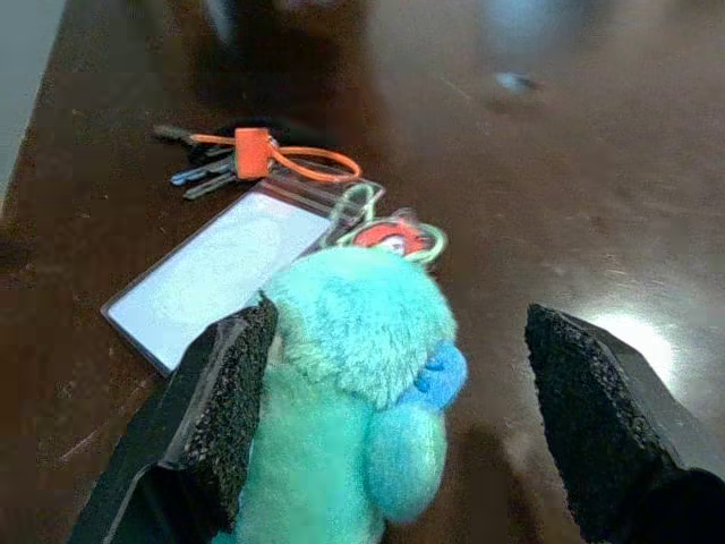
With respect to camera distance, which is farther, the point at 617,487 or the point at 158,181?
the point at 158,181

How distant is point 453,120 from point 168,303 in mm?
159

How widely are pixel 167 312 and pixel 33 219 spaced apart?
9.9 centimetres

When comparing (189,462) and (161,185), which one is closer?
(189,462)

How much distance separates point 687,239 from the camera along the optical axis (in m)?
0.165

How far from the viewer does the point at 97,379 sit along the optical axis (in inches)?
5.66

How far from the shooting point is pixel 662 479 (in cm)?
6.5

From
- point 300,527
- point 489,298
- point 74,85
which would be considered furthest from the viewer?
point 74,85

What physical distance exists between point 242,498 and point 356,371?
0.111 feet

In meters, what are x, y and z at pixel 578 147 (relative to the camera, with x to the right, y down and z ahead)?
(0.098, -0.054, 0.207)

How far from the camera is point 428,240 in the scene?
16.5 centimetres

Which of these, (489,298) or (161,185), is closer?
(489,298)

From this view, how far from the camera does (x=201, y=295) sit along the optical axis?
16.1 centimetres

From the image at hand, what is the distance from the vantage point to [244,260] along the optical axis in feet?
0.559

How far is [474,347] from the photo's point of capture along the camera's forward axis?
0.462 ft

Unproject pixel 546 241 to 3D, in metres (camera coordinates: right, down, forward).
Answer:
(0.068, -0.009, 0.169)

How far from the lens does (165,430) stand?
68 mm

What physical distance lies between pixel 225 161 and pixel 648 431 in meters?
0.198

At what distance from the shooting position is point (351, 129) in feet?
0.757

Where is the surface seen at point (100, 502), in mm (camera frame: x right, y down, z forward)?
(-35, 31, 61)

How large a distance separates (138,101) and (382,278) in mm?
238

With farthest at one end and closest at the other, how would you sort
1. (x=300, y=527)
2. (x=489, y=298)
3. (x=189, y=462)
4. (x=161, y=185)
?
1. (x=161, y=185)
2. (x=489, y=298)
3. (x=300, y=527)
4. (x=189, y=462)

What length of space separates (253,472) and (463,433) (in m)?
0.058
